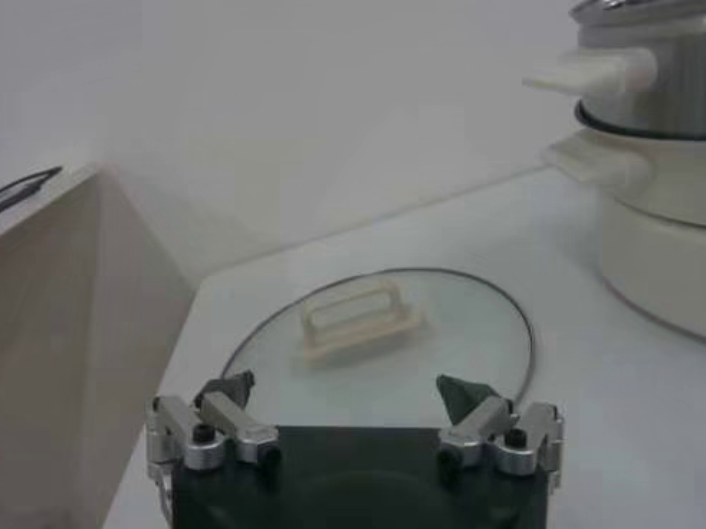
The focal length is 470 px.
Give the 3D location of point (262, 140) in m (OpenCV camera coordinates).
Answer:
(-0.120, -0.163, 0.615)

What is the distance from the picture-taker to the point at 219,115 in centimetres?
59.6

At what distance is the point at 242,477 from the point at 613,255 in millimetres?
346

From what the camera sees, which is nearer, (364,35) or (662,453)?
(662,453)

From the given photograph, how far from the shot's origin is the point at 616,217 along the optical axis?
1.175 ft

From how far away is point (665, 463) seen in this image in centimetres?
26.7

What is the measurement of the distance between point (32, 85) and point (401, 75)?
1.500 ft

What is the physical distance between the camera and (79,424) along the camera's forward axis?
0.79 m

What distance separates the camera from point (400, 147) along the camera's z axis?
63.7 cm

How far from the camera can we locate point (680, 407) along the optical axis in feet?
0.96

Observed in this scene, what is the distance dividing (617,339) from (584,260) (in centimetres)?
11.5

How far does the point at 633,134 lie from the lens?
296 millimetres

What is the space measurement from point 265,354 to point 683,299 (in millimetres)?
342

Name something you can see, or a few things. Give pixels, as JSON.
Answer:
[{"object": "glass lid", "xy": [377, 331]}]

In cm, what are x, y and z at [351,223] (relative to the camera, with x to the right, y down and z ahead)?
(-0.3, -5.8, 67.7)

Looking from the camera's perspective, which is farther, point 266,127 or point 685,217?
point 266,127

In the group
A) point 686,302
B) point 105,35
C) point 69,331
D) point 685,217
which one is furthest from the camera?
point 69,331

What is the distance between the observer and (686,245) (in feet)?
1.00
